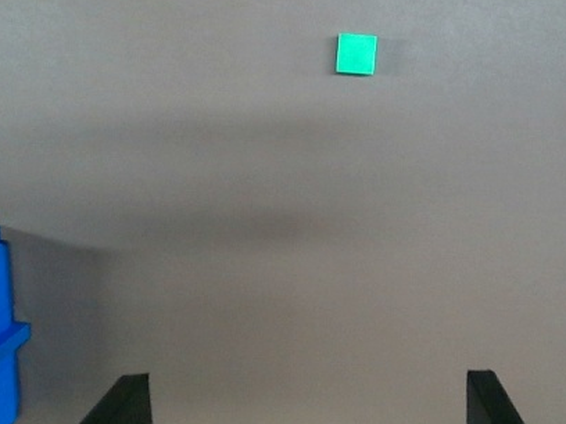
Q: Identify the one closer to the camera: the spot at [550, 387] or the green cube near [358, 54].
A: the green cube near [358, 54]
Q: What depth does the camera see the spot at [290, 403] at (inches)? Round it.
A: 25 inches
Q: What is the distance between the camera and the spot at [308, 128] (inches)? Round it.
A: 21 inches
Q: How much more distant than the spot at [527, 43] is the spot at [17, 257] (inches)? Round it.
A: 6 inches
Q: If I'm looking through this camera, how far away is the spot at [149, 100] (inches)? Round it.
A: 22 inches
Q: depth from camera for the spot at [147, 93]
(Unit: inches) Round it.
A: 22 inches
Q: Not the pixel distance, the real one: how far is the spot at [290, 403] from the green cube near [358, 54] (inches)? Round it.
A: 16 inches
